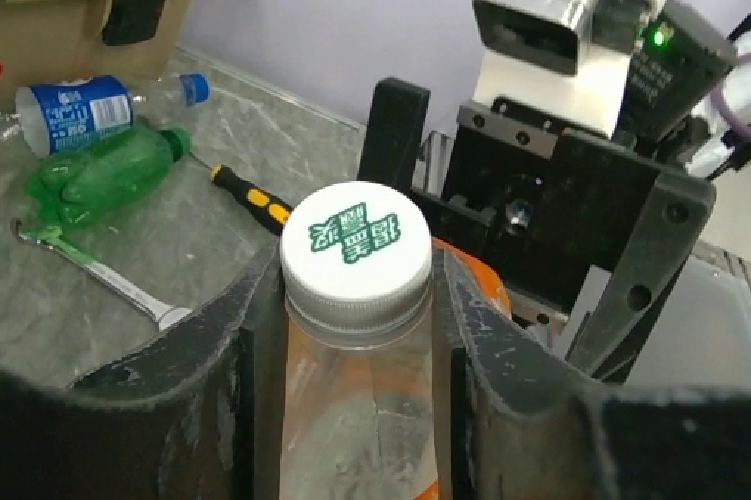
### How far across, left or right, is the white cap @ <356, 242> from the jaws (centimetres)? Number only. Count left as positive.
0.1

